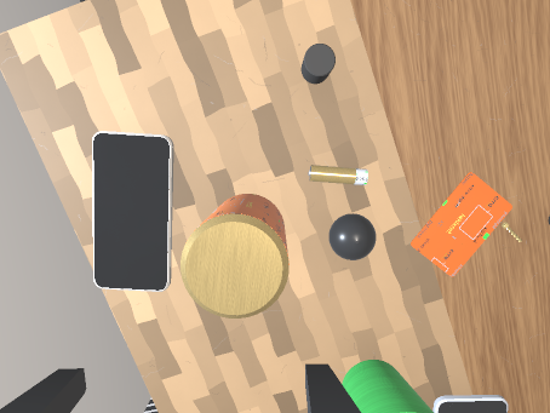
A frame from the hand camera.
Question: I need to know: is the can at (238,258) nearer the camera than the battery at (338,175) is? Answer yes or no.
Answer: Yes

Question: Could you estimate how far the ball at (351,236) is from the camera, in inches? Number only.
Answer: 12.2

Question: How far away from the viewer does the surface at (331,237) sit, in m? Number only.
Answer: 0.323

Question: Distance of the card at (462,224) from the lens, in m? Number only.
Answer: 0.347

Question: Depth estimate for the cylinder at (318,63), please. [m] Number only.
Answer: 0.295

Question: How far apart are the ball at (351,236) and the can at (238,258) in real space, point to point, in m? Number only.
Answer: 0.118

